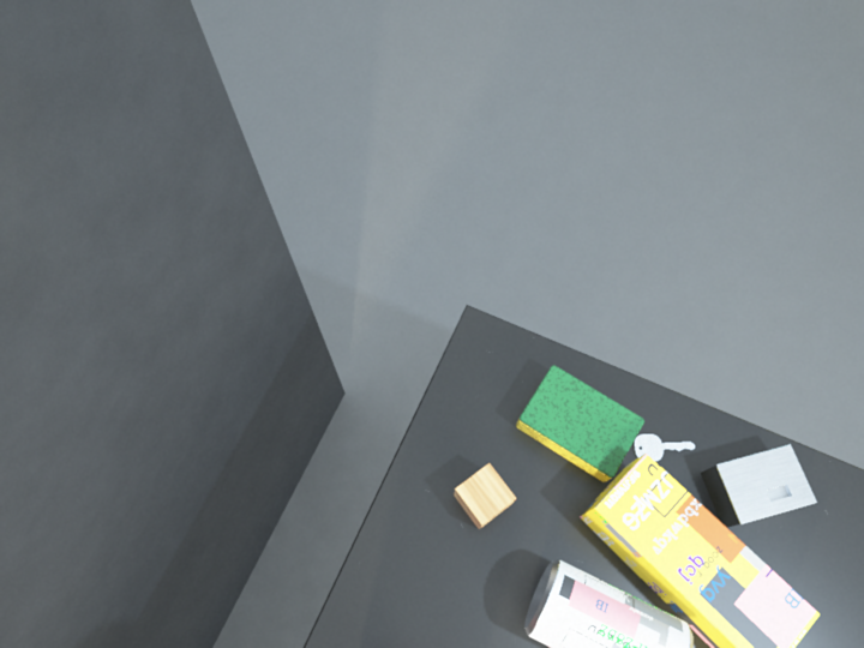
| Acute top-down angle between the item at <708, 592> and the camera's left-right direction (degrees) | 46 |
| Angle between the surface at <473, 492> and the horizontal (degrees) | 0 |
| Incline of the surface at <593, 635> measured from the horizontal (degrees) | 21 |
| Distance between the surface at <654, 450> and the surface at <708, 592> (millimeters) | 141 |
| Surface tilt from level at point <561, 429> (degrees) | 0 |
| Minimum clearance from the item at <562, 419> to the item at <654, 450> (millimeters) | 4 |
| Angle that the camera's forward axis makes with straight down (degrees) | 22 |
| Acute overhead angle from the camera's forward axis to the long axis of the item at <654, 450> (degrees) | 87 |
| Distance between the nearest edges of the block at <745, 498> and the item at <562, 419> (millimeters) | 71 |
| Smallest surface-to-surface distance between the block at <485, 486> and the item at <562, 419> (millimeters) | 52 |
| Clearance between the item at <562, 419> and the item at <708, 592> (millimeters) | 4 |
